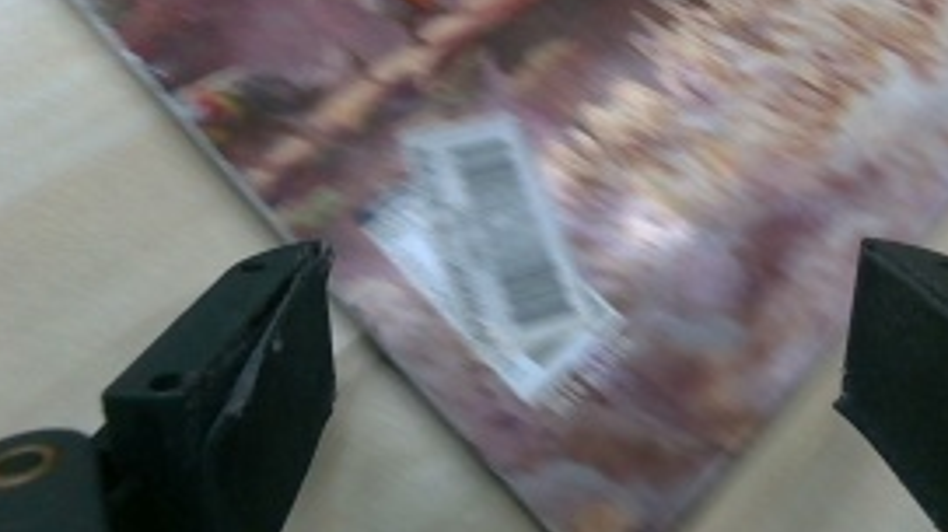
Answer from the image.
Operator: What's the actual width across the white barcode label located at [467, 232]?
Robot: Something like 2.4 centimetres.
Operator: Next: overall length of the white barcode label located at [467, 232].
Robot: It's 4.5 centimetres long.
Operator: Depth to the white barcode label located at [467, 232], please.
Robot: 12.0 centimetres, roughly.
